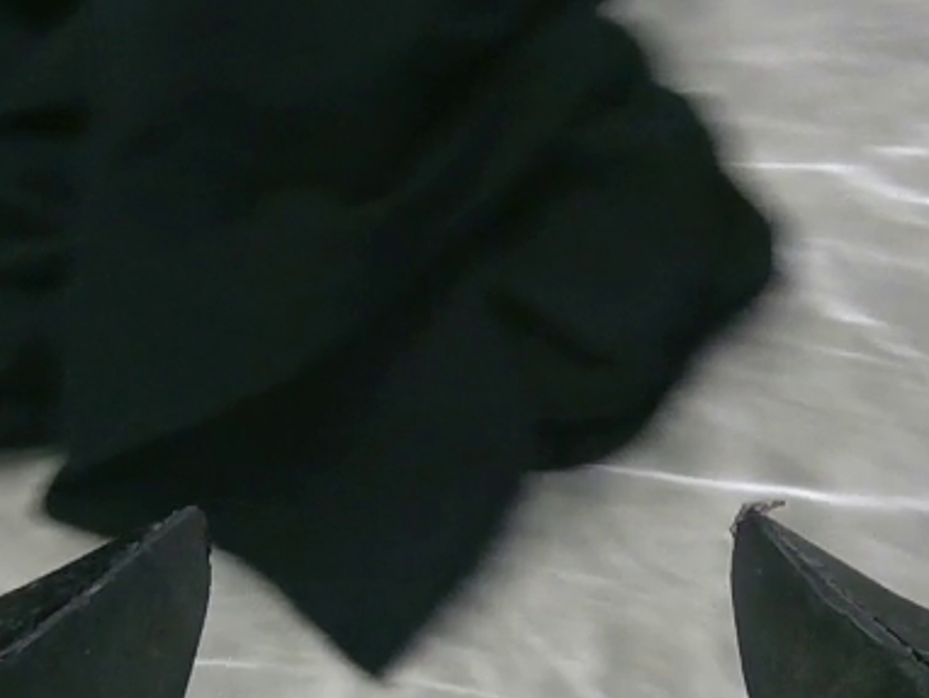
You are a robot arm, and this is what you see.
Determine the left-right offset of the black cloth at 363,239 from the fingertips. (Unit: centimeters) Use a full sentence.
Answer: With respect to the gripper tips, the lateral displacement of the black cloth at 363,239 is 2.7 cm to the left.
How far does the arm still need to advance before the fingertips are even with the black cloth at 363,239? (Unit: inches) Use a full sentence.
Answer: The gripper's remaining advance to be level with the black cloth at 363,239 is 3.6 in.
